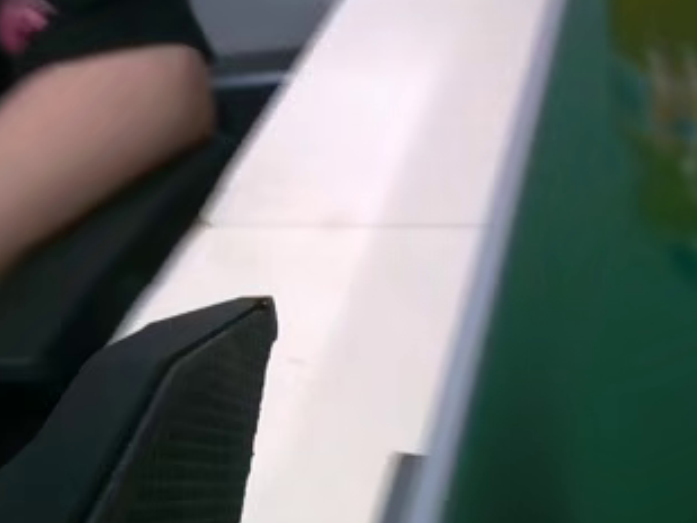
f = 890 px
Prompt: How far from the camera would you say the point at (251, 222) is?
Response: approximately 0.388m

Prompt: How much distance separates the camera from the point at (95, 226)?
Response: approximately 0.533m

Prompt: Work out how far the point at (328, 82) is from the camera's viewpoint.
Response: approximately 0.458m

Prompt: Which one is closer to the lens, the point at (357, 167) or the point at (215, 479), in this image?
Response: the point at (215, 479)

Prompt: Distance of the point at (55, 204) from the lens?
Response: approximately 0.534m

